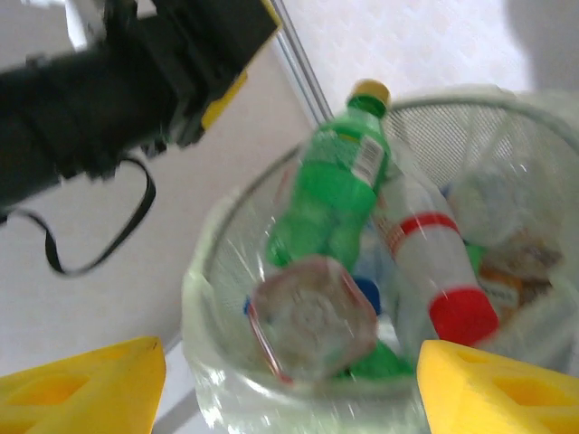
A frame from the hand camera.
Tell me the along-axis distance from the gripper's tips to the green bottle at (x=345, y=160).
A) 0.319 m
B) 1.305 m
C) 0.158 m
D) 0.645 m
C
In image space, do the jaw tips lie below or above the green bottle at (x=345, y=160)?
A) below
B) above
A
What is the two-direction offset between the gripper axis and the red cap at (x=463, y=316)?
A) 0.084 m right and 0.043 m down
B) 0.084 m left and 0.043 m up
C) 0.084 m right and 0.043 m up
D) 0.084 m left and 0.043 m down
A
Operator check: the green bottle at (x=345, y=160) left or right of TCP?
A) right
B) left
A
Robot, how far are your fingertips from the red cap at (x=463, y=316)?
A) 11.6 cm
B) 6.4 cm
A
